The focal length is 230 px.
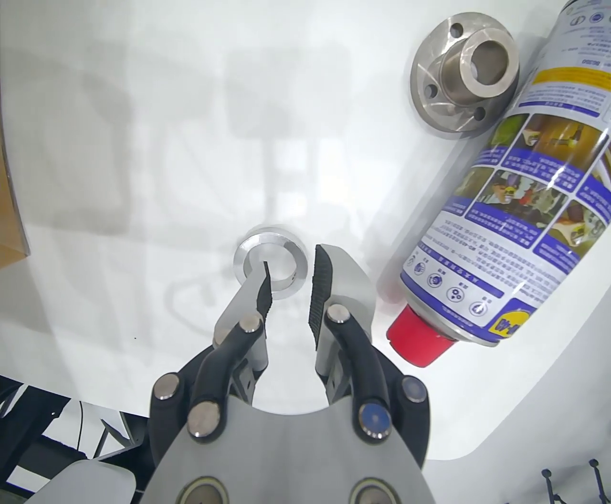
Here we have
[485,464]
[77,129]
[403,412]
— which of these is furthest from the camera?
[485,464]

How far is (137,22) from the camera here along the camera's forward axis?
11.2 cm

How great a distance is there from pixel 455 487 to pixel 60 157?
241.1cm

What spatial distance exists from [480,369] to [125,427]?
908 mm

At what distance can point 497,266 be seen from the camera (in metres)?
0.098

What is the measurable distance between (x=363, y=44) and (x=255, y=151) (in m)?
0.082

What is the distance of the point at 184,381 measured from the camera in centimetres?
7.0

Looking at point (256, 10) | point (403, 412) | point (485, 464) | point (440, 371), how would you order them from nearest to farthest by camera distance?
point (403, 412)
point (256, 10)
point (440, 371)
point (485, 464)

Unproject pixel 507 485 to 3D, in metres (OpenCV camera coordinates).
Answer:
(1.511, 1.655, 1.437)

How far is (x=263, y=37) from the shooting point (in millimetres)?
113

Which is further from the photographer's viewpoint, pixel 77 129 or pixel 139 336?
pixel 139 336

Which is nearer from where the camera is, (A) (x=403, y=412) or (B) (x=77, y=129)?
(A) (x=403, y=412)

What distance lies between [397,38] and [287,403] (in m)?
0.297

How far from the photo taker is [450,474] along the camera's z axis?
1368 millimetres

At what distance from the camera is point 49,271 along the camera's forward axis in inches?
7.18

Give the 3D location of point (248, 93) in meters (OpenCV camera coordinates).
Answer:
(-0.028, -0.090, 0.125)

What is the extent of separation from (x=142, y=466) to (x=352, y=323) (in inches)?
25.80

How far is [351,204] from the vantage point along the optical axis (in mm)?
148

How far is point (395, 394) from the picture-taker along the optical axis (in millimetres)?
67

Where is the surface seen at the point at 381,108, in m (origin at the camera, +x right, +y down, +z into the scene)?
(0.047, -0.082, 0.124)

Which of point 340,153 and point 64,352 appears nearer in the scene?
point 340,153

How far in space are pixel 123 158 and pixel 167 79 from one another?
57 millimetres

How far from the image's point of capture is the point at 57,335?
8.35 inches
